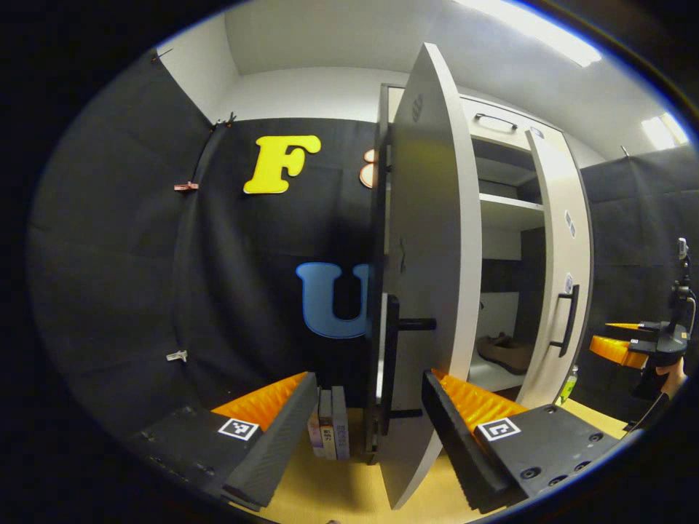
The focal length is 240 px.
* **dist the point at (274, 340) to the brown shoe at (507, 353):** 78.9 cm.
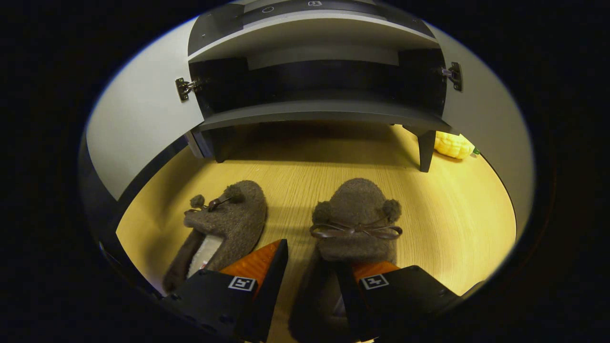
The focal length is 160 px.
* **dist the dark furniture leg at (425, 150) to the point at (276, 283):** 31.2 cm.
